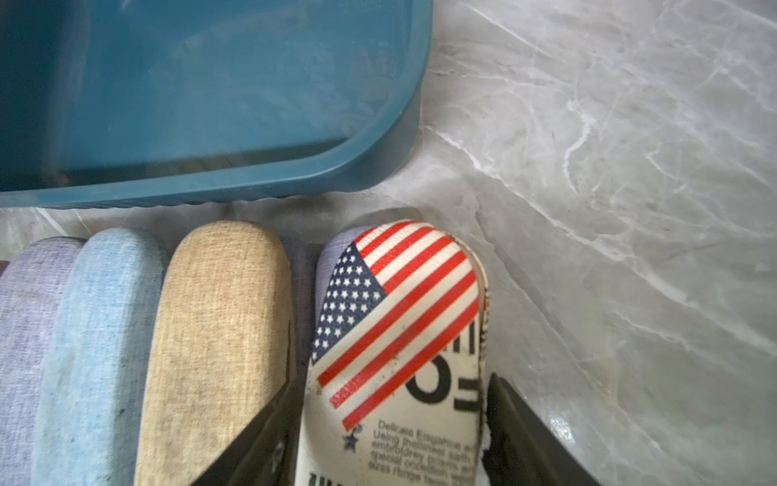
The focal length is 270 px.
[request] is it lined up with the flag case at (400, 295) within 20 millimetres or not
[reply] no
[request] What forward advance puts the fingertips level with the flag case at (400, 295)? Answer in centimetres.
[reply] 0.9 centimetres
